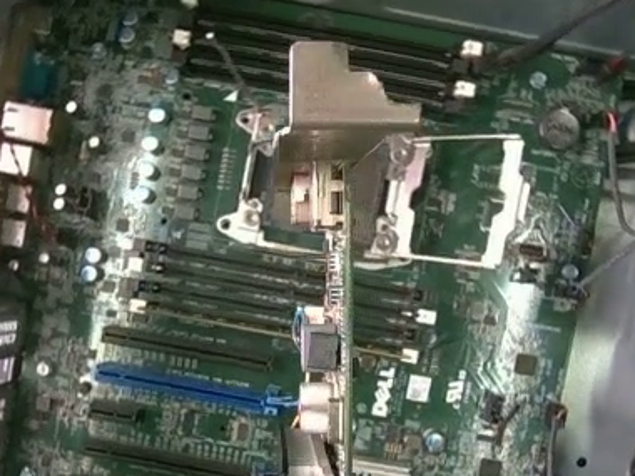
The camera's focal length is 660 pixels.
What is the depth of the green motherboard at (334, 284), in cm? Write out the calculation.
Physical span: about 29.2 cm
Opposite edges: (23, 265), (576, 300)
Span in the image = sqrt((576 - 23)^2 + (300 - 265)^2) = 554 px
Distance from the camera = focal length * physical span / span in the image = 660 * 29.2 / 554 = 34.8 cm
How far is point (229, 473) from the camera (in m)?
0.343
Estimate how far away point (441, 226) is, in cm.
34.4
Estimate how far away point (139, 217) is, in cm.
34.6
